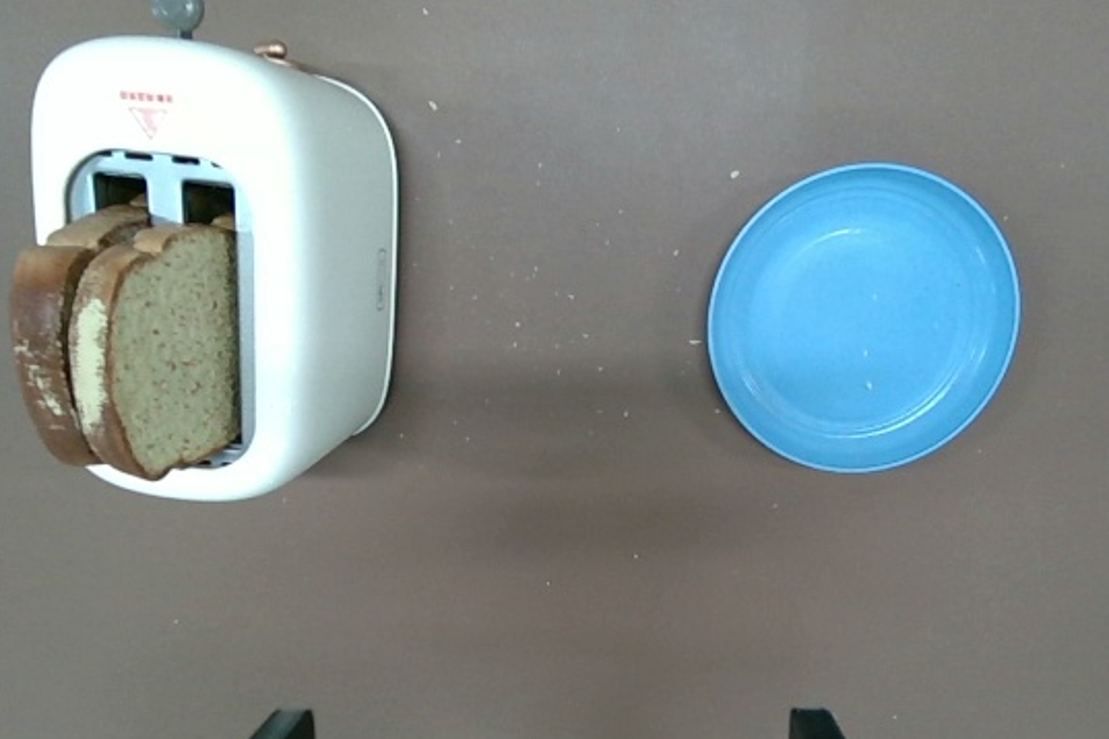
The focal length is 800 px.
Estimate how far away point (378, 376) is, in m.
0.514
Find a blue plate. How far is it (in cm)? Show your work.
Position in the image: (862, 316)
Edge pixels: (707, 317), (1021, 317)
Span in pixels = 1021 - 707 = 314 px
Actual span ≈ 20.0 cm
Depth = focal length × actual span / span in pixels = 800 × 20.0 / 314 = 51.0 cm
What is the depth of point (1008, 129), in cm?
49.6
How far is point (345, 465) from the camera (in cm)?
56.9
